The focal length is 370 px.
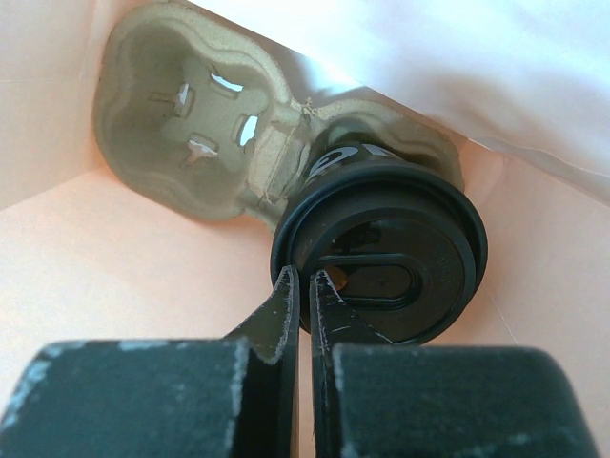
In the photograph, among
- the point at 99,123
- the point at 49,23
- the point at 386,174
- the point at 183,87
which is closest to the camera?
the point at 386,174

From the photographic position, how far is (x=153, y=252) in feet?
0.609

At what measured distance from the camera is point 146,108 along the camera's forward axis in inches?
8.49

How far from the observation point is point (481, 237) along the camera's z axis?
135mm

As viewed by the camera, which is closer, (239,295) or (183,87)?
(239,295)

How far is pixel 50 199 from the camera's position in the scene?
0.184 meters

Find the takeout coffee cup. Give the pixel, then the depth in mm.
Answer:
(391,253), 129 mm

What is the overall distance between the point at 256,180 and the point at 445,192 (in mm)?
104

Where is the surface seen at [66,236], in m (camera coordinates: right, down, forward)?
(-0.112, 0.002, 0.170)

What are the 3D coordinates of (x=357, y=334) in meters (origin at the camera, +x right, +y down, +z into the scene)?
(0.011, 0.022, 0.082)

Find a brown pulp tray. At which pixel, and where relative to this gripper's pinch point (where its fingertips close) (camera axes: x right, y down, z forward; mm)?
[181,124], offset (-81, -86, 89)

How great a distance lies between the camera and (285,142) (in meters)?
0.191

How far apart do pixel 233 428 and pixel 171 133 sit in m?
0.236

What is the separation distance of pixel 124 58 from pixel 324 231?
15.2 cm

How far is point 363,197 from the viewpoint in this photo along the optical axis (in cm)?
12.6

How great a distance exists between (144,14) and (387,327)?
0.606ft

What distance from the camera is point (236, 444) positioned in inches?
1.28

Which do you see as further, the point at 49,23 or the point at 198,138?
the point at 198,138

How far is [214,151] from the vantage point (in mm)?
243
